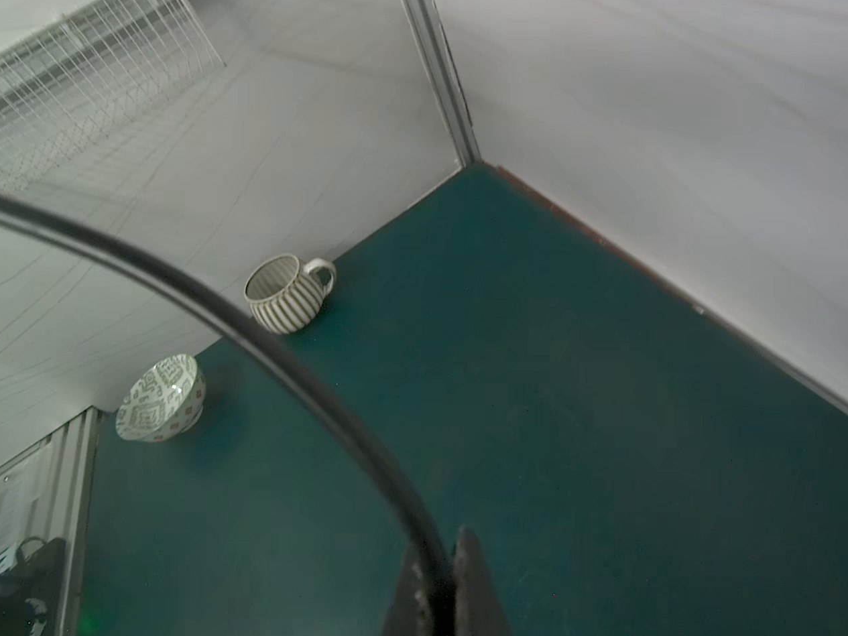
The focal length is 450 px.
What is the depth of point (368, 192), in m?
0.775
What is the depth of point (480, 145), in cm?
78.4
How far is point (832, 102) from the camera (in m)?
0.284
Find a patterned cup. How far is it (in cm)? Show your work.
Location: (284, 292)
Endpoints: (256, 270), (320, 308)
Apparent size = sqrt((320 - 256)^2 + (308 - 270)^2) = 74 px
Actual size ≈ 11.4 cm
Depth = focal length * actual size / apparent size = 450 * 11.4 / 74 = 69.3 cm
